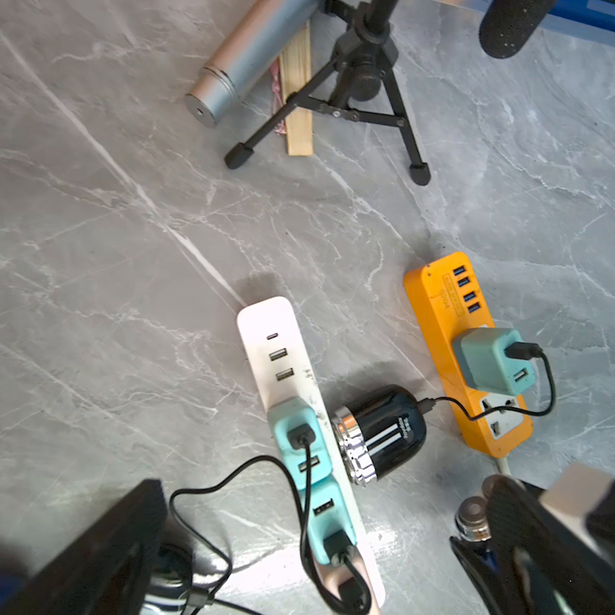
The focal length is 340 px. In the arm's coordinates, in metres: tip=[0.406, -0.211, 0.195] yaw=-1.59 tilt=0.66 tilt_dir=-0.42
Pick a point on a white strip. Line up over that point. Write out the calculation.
White strip: at (269, 342)
Spot straight below the gripper: (275, 421)
Offset right in the picture ≈ 0.000 m
Offset up in the picture ≈ 0.043 m
Picture right, in the arm's axes = (cos(yaw), sin(yaw)) = (cos(-1.59), sin(-1.59)) = (-0.019, -1.000)
Picture up, in the arm's axes = (-sin(yaw), cos(yaw)) = (1.000, -0.019)
Move = offset right · picture right + offset up · picture up = 0.000 · (-0.019, -1.000) + 0.043 · (1.000, -0.019) = (0.043, -0.001) m
Target = tip + move = (0.406, -0.211) + (0.043, -0.001) = (0.449, -0.212) m
Length of the move = √(0.043² + (-0.001)²) = 0.043 m
Lined up already (within 0.02 m)? 0.043 ≥ 0.02, so no
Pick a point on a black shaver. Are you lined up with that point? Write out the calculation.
Black shaver: at (380, 431)
Spot straight below the gripper: (275, 421)
Offset right in the picture ≈ 0.081 m
Offset up in the picture ≈ -0.017 m
Picture right, in the arm's axes = (cos(yaw), sin(yaw)) = (cos(-1.59), sin(-1.59)) = (-0.019, -1.000)
Picture up, in the arm's axes = (-sin(yaw), cos(yaw)) = (1.000, -0.019)
Move = offset right · picture right + offset up · picture up = 0.081 · (-0.019, -1.000) + (-0.017) · (1.000, -0.019) = (-0.019, -0.081) m
Target = tip + move = (0.406, -0.211) + (-0.019, -0.081) = (0.387, -0.292) m
Length of the move = √((-0.019)² + (-0.081)²) = 0.083 m
Lined up (within 0.02 m)? 0.083 ≥ 0.02, so no
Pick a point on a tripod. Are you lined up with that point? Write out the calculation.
Tripod: at (359, 80)
Spot straight below the gripper: (275, 421)
Offset right in the picture ≈ 0.046 m
Offset up in the picture ≈ 0.196 m
Picture right, in the arm's axes = (cos(yaw), sin(yaw)) = (cos(-1.59), sin(-1.59)) = (-0.019, -1.000)
Picture up, in the arm's axes = (-sin(yaw), cos(yaw)) = (1.000, -0.019)
Move = offset right · picture right + offset up · picture up = 0.046 · (-0.019, -1.000) + 0.196 · (1.000, -0.019) = (0.195, -0.050) m
Target = tip + move = (0.406, -0.211) + (0.195, -0.050) = (0.601, -0.261) m
Length of the move = √(0.195² + (-0.050)²) = 0.201 m
Lined up (within 0.02 m)? 0.201 ≥ 0.02, so no
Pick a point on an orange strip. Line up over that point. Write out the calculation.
Orange strip: at (436, 313)
Spot straight below the gripper: (275, 421)
Offset right in the picture ≈ 0.133 m
Offset up in the picture ≈ 0.065 m
Picture right, in the arm's axes = (cos(yaw), sin(yaw)) = (cos(-1.59), sin(-1.59)) = (-0.019, -1.000)
Picture up, in the arm's axes = (-sin(yaw), cos(yaw)) = (1.000, -0.019)
Move = offset right · picture right + offset up · picture up = 0.133 · (-0.019, -1.000) + 0.065 · (1.000, -0.019) = (0.062, -0.134) m
Target = tip + move = (0.406, -0.211) + (0.062, -0.134) = (0.468, -0.345) m
Length of the move = √(0.062² + (-0.134)²) = 0.148 m
Lined up already (within 0.02 m)? 0.148 ≥ 0.02, so no
